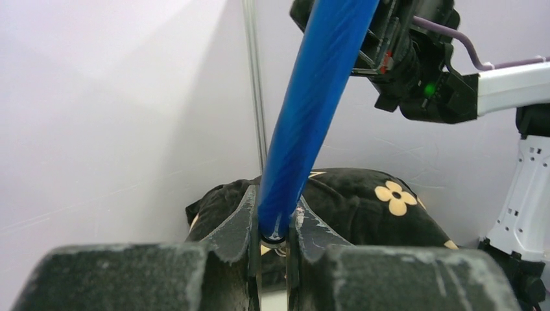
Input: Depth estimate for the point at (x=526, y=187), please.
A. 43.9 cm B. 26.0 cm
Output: A.
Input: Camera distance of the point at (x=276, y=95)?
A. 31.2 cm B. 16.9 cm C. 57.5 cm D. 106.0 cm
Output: D.
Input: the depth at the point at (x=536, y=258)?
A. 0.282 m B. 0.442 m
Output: B.
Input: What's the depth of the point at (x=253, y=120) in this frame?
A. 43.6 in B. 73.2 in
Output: A.
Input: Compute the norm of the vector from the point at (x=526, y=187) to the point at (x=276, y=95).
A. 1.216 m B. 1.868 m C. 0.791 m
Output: C.
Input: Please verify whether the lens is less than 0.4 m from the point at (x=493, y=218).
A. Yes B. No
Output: B.
